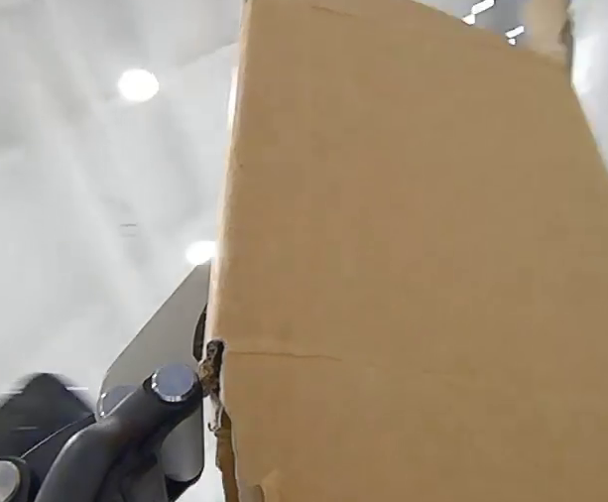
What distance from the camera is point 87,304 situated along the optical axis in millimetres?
2903

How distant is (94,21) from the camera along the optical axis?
2.839 meters

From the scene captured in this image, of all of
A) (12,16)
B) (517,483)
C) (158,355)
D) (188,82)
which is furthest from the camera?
(188,82)

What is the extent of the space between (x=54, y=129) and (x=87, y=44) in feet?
1.987

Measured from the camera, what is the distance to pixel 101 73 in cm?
289.0

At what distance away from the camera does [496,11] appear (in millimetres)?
5548

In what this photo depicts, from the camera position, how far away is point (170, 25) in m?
3.282

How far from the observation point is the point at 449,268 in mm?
78

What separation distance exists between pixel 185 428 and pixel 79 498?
0.023 meters

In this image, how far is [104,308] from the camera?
9.866ft

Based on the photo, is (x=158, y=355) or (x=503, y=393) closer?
(x=503, y=393)

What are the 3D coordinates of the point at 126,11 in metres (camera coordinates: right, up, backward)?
(-1.196, 1.600, -3.012)

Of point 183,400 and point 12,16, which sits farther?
point 12,16

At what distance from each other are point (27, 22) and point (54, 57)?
0.230m

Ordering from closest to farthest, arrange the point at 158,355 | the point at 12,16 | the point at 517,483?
the point at 517,483, the point at 158,355, the point at 12,16

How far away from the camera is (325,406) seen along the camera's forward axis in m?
0.063

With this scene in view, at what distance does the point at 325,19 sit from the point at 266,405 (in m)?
0.081

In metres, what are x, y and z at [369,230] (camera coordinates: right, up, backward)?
(0.010, 0.003, -0.077)

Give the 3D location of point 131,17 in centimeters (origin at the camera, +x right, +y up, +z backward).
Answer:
(-117.1, 156.9, -303.9)

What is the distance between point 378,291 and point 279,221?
18mm

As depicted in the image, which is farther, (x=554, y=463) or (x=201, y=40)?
(x=201, y=40)

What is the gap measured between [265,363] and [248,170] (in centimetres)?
3.1

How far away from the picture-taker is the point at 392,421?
0.211 feet
